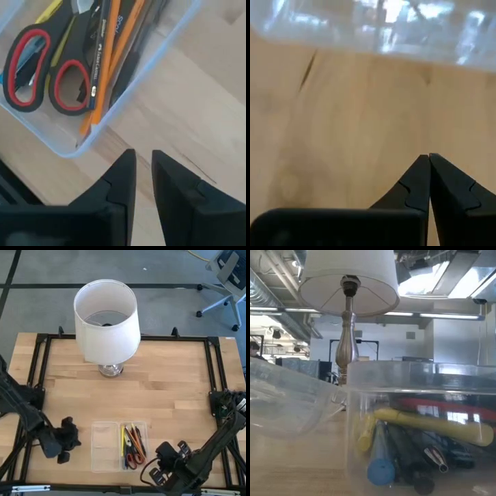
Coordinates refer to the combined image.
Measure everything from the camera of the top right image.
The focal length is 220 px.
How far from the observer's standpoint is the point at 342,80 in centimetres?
16.5

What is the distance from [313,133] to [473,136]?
0.378ft

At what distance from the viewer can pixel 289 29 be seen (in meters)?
0.174

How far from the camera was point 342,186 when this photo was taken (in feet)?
0.467

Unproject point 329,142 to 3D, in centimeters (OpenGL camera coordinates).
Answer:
(-2.8, -1.3, -15.0)

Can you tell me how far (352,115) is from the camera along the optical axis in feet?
0.515

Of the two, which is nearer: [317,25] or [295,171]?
[295,171]

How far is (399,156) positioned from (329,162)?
4.6 centimetres

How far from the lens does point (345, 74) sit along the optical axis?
0.547ft

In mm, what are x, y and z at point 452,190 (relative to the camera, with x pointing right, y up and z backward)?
(25, -21, -66)

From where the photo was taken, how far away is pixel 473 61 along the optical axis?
0.595ft

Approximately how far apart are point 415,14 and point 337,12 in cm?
6.5

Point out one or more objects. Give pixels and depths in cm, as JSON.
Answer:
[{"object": "lid", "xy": [419, 27], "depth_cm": 18.7}]

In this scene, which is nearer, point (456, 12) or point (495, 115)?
point (495, 115)

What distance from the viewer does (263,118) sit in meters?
0.152

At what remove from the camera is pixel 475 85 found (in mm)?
174

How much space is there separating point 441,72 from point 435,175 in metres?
0.116
